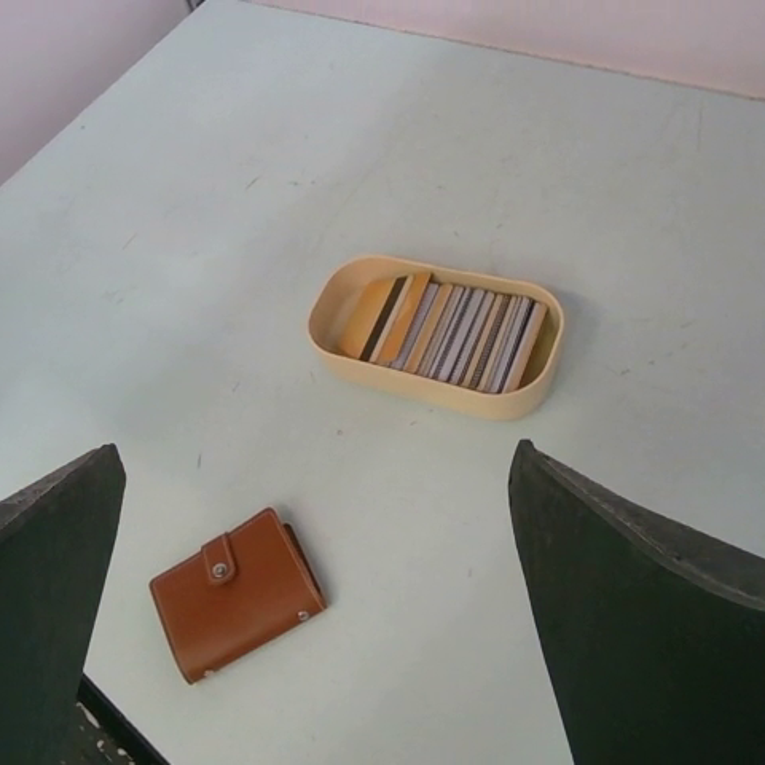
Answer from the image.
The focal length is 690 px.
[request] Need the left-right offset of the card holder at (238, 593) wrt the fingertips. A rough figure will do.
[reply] For the card holder at (238, 593): 54mm left.
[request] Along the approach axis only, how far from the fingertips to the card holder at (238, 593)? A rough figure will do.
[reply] Something like 100mm.
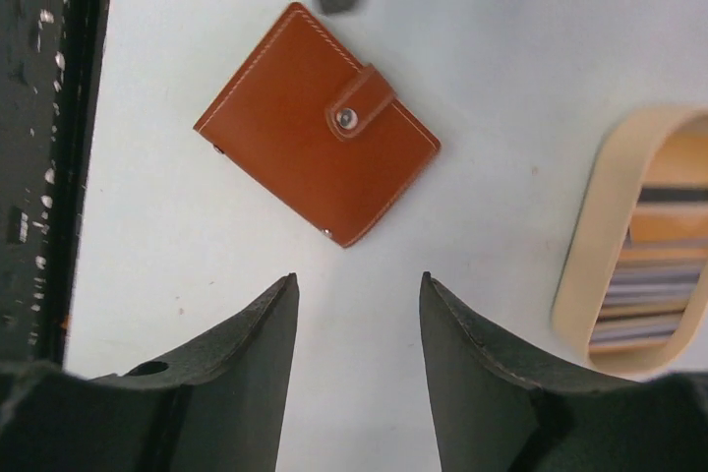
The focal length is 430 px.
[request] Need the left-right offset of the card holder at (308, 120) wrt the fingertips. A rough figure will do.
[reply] For the card holder at (308, 120): 25mm left.
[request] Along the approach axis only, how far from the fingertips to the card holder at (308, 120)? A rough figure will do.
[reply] Something like 93mm.
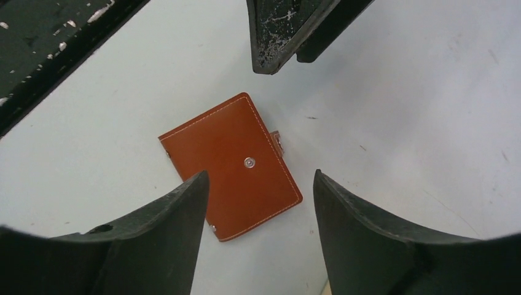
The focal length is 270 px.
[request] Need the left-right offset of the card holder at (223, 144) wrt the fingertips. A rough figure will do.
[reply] For the card holder: 29mm left.
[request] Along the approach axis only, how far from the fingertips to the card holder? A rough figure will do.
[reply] Something like 54mm.
